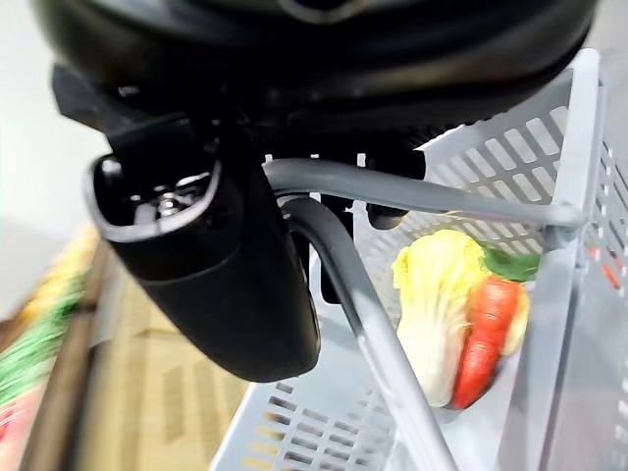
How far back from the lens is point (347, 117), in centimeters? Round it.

roughly 6 cm

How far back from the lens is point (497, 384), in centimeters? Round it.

roughly 28 cm

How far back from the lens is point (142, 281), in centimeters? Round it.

roughly 6 cm

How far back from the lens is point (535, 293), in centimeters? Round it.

roughly 17 cm

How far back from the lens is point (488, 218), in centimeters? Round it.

roughly 13 cm

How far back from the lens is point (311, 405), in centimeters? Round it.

roughly 29 cm

